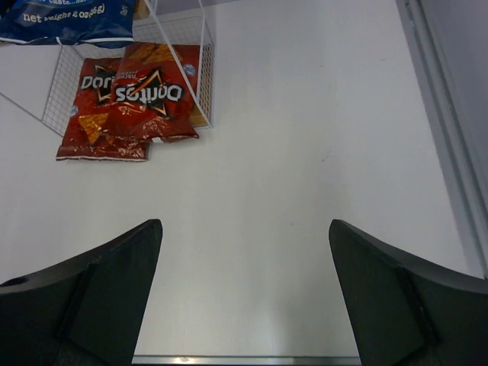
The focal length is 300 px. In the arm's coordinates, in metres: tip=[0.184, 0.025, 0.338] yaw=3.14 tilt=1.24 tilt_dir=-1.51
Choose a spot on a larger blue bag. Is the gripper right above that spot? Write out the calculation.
Larger blue bag: at (101, 23)
Spot straight below the gripper: (284, 275)
Error right in the image ≈ -0.157 m
Error up in the image ≈ 0.230 m
Image right, in the arm's axes = (cos(yaw), sin(yaw)) = (cos(3.14), sin(3.14)) = (-1.000, 0.002)
Image up, in the arm's axes = (-sin(yaw), cos(yaw)) = (-0.002, -1.000)
Move = error right × image right + error up × image up = -0.157 × (-1.000, 0.002) + 0.230 × (-0.002, -1.000) = (0.157, -0.230) m
Goal = tip + move = (0.184, 0.025) + (0.157, -0.230) = (0.341, -0.205) m
Length of the move = √(0.157² + (-0.230)²) = 0.278 m
Lined up (within 0.02 m)? 0.278 ≥ 0.02, so no
